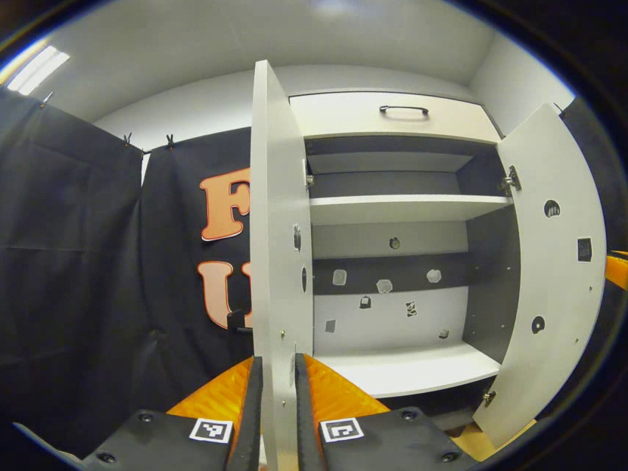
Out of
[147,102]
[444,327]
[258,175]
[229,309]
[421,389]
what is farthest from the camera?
[147,102]

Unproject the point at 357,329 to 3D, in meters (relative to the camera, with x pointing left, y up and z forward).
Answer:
(-0.144, -0.328, 0.678)

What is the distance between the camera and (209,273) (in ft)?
2.749

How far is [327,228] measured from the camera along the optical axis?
70.1 cm

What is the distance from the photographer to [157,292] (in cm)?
76.1

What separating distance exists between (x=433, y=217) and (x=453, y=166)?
8.49 inches

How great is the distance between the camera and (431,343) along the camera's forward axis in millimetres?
637

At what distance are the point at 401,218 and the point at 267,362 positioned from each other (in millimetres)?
559

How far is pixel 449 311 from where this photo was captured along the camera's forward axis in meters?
0.636

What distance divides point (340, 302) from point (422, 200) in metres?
0.423

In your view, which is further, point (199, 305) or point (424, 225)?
point (199, 305)

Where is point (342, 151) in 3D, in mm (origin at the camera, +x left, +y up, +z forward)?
(-75, 234, 546)

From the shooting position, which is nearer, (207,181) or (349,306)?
(349,306)

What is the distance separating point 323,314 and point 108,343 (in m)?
0.767

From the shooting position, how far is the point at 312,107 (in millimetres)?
478

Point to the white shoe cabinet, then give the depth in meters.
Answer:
(393,209), 0.500 meters

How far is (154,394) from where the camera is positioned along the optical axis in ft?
1.914

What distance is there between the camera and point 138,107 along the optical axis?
164.1cm
